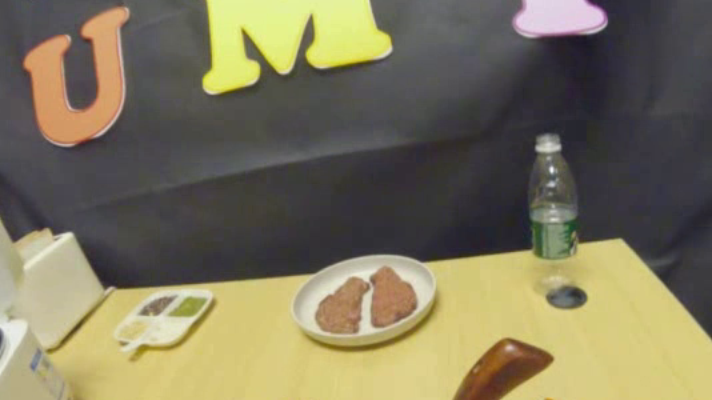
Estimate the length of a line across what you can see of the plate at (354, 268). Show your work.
Real size ≈ 20.2 cm
Edges: (292, 317), (437, 284)
Apparent size = sqrt((437 - 292)^2 + (317 - 284)^2) = 149 px
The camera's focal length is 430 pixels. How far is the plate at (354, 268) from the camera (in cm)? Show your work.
Depth = focal length * real size / apparent size = 430 * 20.2 / 149 = 58.3 cm
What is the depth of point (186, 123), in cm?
67.2
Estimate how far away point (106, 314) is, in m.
0.64
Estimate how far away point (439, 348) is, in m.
0.47
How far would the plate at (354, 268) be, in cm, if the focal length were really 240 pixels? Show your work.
Depth = focal length * real size / apparent size = 240 * 20.2 / 149 = 32.5 cm
